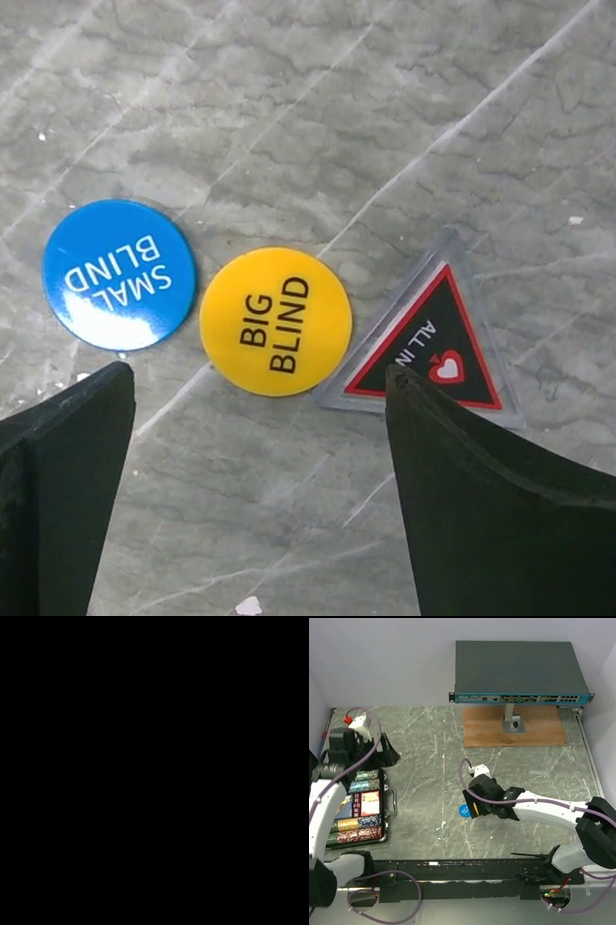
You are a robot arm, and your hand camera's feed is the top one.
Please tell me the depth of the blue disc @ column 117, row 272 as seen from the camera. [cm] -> Around 17.9cm
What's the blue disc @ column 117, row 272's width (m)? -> Around 0.051m
